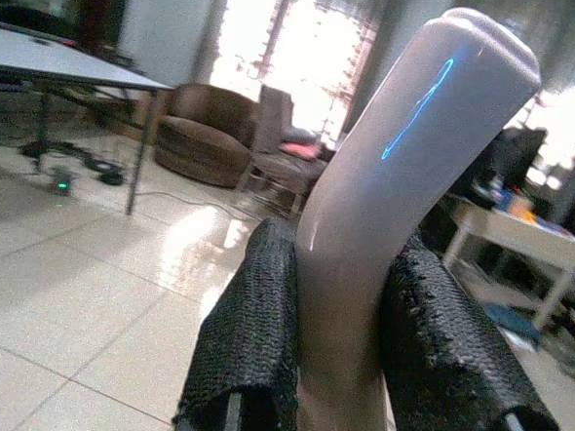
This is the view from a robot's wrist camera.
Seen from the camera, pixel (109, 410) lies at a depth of 95 centimetres.
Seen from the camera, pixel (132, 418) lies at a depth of 95 centimetres.
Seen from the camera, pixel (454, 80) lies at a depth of 7 centimetres.
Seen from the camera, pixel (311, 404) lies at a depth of 8 centimetres.
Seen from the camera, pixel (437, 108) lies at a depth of 7 centimetres.
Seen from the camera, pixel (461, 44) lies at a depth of 7 centimetres.
